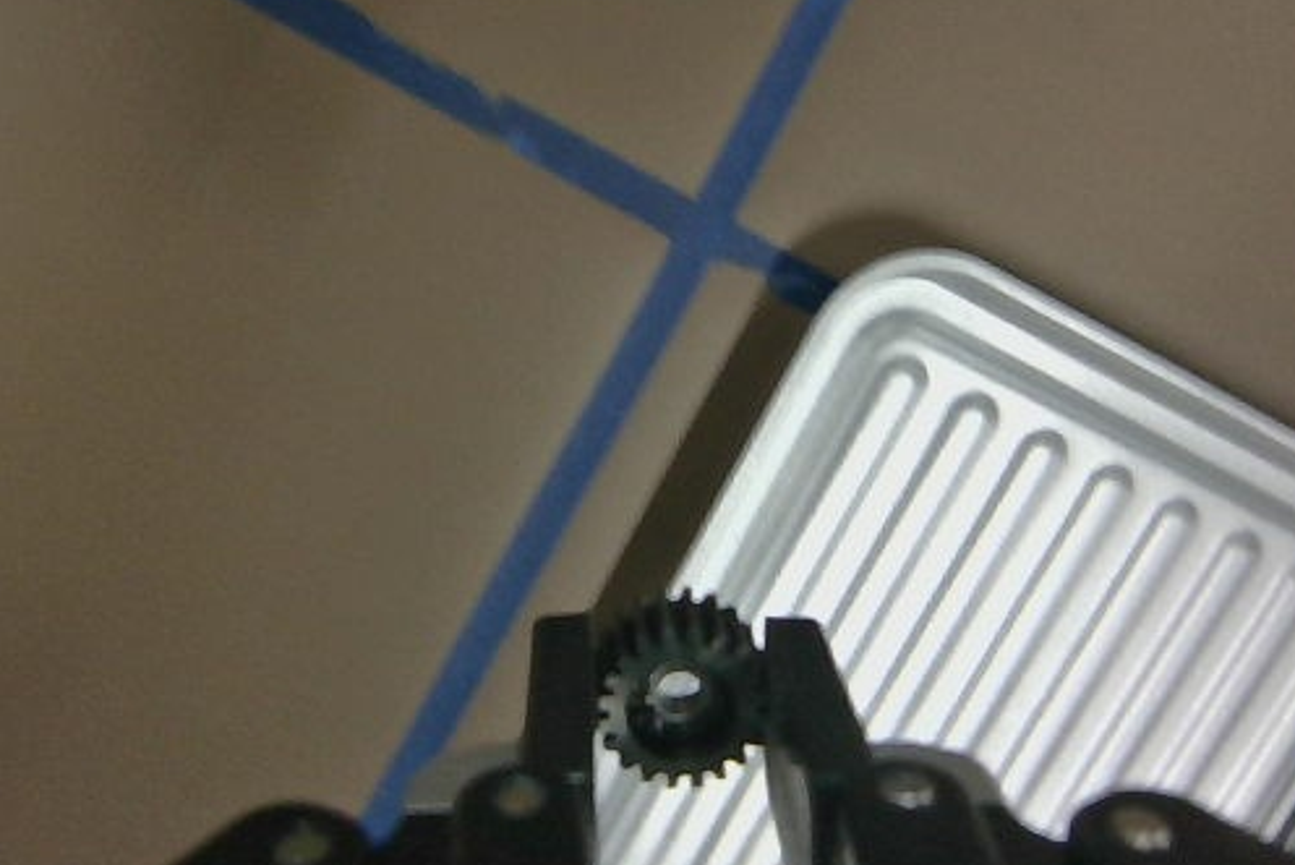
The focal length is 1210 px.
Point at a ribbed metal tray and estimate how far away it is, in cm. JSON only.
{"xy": [1084, 576], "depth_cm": 28.8}
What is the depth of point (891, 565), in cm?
28.1
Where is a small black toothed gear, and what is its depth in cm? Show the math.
Pixel: (677, 662)
Edge pixels: (682, 594), (682, 774)
Size in the image = 774 - 594 = 180 px
Real size ≈ 2.3 cm
Depth = focal length · real size / size in the image = 1210 · 2.3 / 180 = 15.5 cm
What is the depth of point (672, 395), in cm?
27.0
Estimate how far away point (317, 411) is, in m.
0.262
